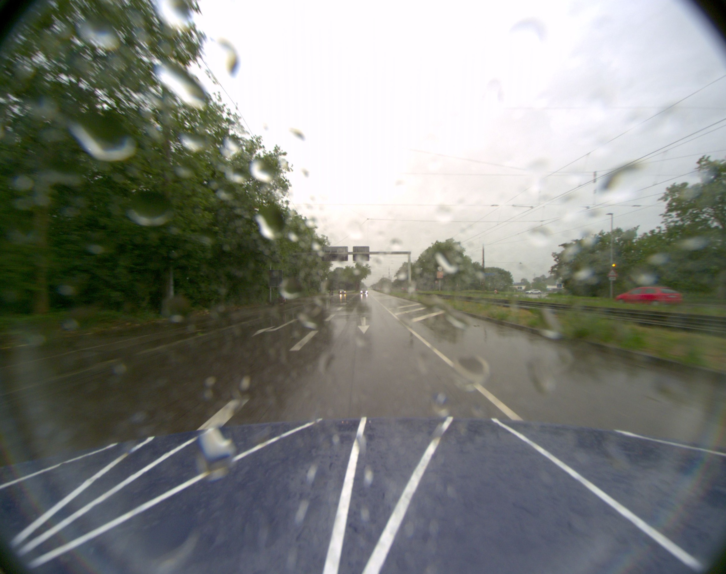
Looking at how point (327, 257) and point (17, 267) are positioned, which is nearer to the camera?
point (17, 267)

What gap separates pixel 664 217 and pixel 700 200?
3.47m

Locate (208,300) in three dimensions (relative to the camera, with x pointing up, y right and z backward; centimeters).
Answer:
(-67, -990, -1617)

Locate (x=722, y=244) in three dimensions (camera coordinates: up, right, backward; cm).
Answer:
(370, 2942, -2092)

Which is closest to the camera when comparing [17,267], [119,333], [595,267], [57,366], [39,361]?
[57,366]

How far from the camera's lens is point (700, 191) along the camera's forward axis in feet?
75.5

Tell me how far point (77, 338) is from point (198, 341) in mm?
3721

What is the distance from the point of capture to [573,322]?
6.02 meters

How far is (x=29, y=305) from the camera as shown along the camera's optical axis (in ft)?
26.6

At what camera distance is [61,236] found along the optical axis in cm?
921

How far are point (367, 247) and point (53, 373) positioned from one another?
31.4 m

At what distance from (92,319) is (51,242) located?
9.57 feet

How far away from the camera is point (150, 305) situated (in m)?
14.4

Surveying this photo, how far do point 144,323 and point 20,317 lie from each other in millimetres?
3183

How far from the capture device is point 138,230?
962 centimetres

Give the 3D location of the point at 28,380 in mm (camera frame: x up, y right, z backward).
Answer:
(-1684, -6260, -4752)

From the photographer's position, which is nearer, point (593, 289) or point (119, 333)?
point (119, 333)

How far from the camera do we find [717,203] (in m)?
21.8

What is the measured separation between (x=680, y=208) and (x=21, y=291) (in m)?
45.2

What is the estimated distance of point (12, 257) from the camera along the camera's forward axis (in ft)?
22.6

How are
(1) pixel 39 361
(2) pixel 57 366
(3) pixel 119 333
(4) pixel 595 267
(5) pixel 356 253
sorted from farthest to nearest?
(4) pixel 595 267 → (5) pixel 356 253 → (3) pixel 119 333 → (1) pixel 39 361 → (2) pixel 57 366

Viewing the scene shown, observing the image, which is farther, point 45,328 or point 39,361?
point 45,328

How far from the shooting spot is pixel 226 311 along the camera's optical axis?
659 inches
